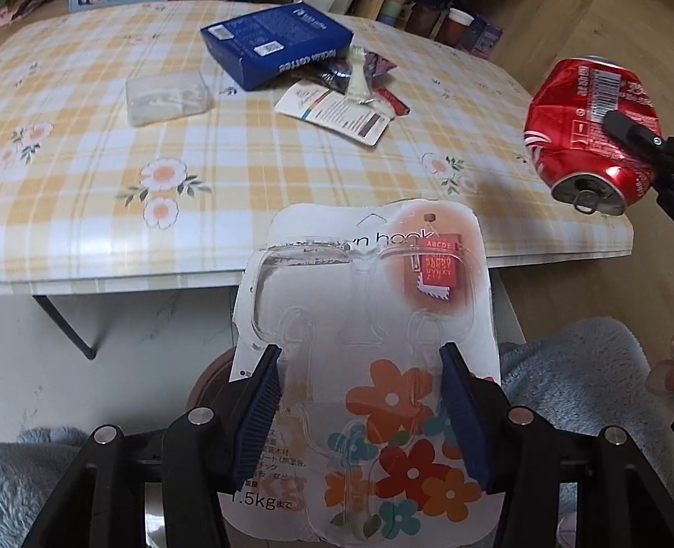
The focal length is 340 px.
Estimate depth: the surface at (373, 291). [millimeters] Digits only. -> 138
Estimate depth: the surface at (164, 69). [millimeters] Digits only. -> 307
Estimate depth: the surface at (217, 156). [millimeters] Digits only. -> 258
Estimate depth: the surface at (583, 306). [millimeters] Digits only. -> 694
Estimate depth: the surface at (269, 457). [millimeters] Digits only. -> 113
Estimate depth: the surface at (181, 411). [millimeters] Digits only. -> 570
